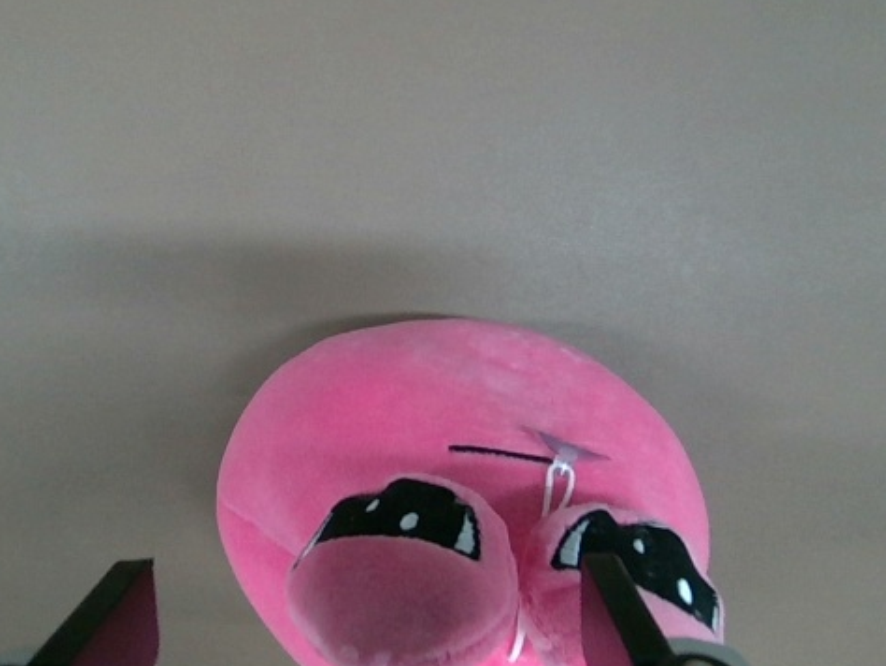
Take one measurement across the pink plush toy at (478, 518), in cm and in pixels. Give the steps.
True span ≈ 16.6 cm
Opposite edges: (292, 654), (642, 401)
Span in the image = √((642 − 292)² + (654 − 401)²) = 432 px
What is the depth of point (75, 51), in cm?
33.7
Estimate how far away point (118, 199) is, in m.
0.34
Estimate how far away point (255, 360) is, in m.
0.35
